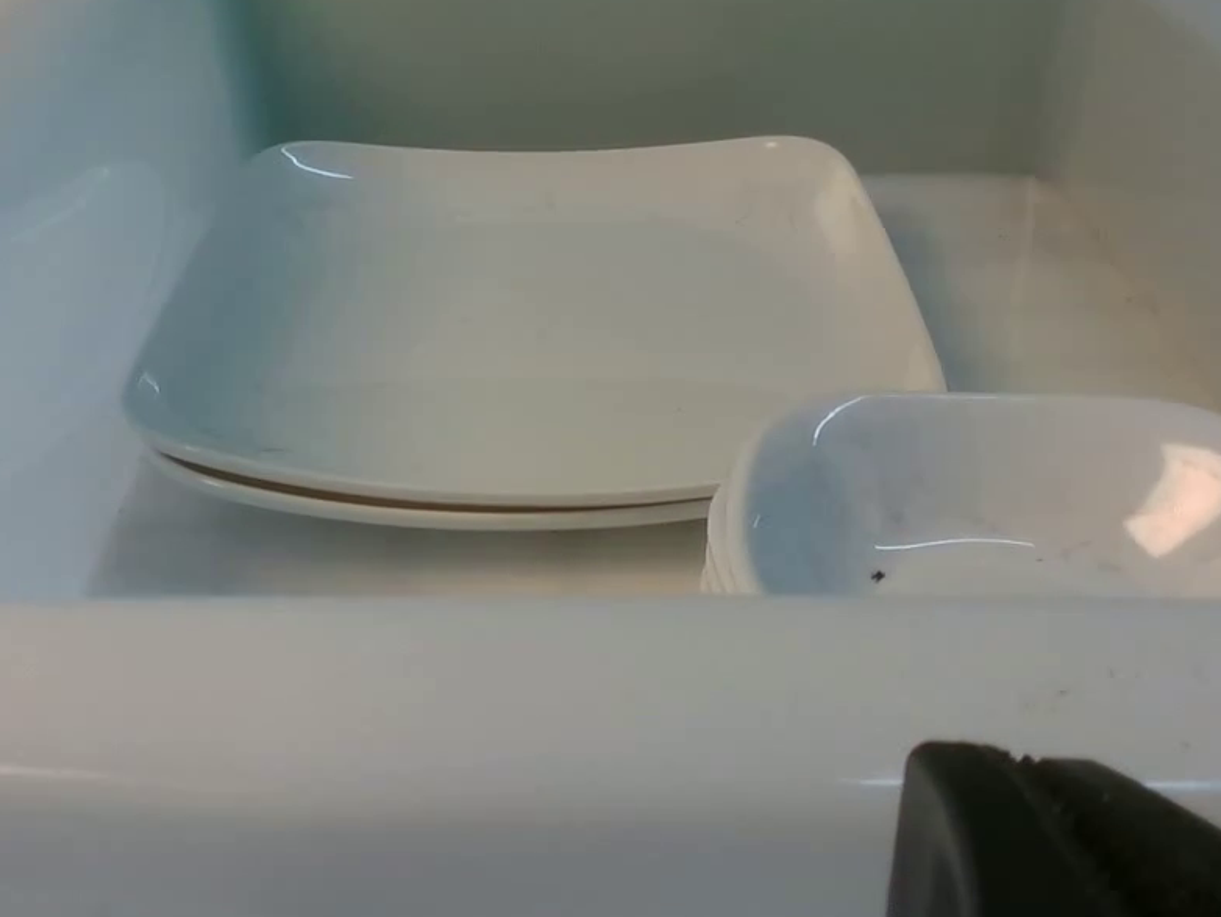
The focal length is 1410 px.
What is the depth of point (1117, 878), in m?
0.093
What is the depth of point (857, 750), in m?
0.121
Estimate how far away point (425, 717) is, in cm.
12.4
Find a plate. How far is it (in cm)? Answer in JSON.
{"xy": [467, 327], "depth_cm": 47.4}
